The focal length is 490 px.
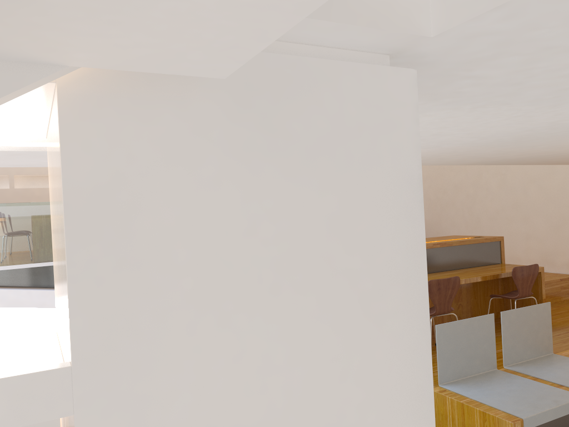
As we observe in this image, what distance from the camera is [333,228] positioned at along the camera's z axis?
63cm

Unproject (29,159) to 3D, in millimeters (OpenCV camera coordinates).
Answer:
(-848, -180, 1636)

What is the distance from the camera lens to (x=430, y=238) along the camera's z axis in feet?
20.0

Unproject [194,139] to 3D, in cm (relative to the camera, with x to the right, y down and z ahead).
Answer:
(-10, -8, 55)

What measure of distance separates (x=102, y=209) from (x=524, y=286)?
503 cm

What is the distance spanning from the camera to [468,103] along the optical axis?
1.11 m

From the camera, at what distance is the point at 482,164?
2.89 meters

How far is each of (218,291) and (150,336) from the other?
0.09m

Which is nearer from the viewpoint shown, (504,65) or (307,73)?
(307,73)

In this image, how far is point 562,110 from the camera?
4.11 feet

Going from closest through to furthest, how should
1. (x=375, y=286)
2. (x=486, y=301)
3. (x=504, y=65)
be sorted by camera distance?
1. (x=375, y=286)
2. (x=504, y=65)
3. (x=486, y=301)

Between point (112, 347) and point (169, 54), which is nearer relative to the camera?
point (169, 54)

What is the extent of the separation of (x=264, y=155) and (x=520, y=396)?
245 cm

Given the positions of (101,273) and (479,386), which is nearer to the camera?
(101,273)

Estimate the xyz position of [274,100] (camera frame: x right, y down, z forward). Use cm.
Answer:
(-1, -14, 60)

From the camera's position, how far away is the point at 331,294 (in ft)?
2.06

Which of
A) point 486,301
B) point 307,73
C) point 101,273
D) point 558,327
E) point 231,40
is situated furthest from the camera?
point 486,301

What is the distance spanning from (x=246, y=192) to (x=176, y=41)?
0.71ft

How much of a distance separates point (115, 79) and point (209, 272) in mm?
228

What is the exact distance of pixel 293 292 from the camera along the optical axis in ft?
1.98

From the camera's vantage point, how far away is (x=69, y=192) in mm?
490

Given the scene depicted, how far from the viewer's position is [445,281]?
423 centimetres

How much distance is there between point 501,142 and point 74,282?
1.74m
